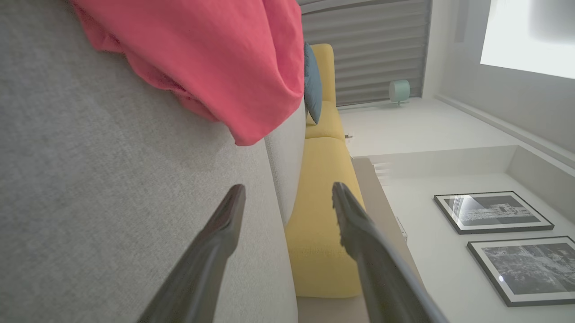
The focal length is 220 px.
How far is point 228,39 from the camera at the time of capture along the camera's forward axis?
134 millimetres

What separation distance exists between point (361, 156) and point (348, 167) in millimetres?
793

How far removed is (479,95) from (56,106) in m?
3.636

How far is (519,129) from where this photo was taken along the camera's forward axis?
2.043 metres

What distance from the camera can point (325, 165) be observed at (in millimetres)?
1346

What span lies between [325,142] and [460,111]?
2.286 meters

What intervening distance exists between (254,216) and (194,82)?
0.230 meters

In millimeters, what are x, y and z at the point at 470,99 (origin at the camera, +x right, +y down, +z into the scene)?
(2388, -943, 2783)

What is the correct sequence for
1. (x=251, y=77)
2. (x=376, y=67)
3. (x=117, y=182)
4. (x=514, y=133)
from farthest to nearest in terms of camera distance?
(x=376, y=67) → (x=514, y=133) → (x=251, y=77) → (x=117, y=182)

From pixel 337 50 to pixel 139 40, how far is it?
3.833 m

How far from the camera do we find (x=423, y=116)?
2.769 meters

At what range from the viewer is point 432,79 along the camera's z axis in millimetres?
3381

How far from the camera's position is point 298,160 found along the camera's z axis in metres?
1.054

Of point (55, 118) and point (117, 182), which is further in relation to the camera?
point (117, 182)

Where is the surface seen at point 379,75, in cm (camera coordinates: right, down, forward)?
(147.5, -154.3, 349.7)

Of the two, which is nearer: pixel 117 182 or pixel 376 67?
pixel 117 182

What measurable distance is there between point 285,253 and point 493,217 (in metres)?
1.754

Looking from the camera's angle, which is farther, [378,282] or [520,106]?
[520,106]

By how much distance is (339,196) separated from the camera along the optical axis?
9.4 centimetres

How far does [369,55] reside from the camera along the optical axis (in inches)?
132.74

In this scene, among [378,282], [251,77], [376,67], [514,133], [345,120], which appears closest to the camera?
[378,282]

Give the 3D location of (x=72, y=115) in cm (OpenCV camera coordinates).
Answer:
(-11.0, -2.8, 10.7)

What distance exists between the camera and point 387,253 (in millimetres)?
66
